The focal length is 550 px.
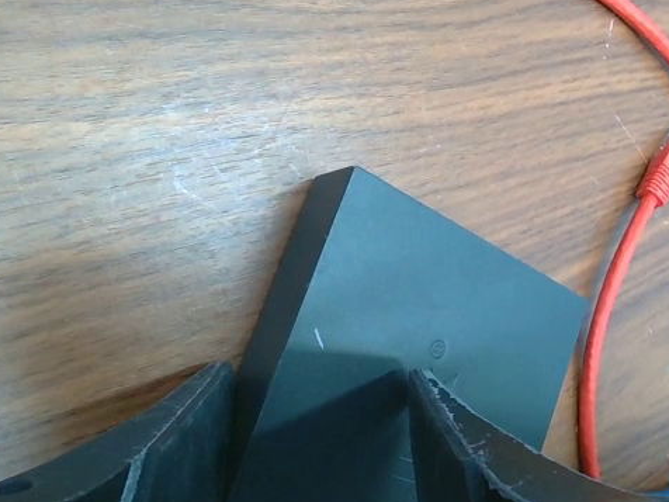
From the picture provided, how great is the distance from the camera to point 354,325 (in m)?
0.142

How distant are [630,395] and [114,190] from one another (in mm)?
222

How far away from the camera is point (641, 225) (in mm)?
218

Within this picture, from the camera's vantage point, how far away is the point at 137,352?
0.143 meters

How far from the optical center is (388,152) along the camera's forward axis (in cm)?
17.7

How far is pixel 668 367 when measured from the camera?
244 mm

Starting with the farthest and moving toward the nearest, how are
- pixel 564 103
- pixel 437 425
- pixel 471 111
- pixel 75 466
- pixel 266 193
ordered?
pixel 564 103, pixel 471 111, pixel 266 193, pixel 437 425, pixel 75 466

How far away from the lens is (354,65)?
0.172 m

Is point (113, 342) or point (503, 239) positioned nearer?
point (113, 342)

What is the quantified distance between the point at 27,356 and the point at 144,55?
0.080m

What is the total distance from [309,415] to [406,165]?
0.087m

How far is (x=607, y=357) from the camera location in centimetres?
22.6

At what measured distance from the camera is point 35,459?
132 millimetres

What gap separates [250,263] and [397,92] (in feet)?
0.240

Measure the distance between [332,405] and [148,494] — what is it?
62mm

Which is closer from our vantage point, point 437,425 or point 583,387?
point 437,425

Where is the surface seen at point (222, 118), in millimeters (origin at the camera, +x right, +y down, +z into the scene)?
(-30, -36, 153)

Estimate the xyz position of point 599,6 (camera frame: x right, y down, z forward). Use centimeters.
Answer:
(10.6, -9.8, 22.1)

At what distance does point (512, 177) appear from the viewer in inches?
7.89

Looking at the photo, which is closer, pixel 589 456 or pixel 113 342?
pixel 113 342

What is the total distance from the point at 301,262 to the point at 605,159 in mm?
148

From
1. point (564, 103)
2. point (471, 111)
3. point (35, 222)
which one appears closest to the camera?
point (35, 222)

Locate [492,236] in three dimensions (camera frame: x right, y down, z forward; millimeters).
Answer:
(57, -5, 196)
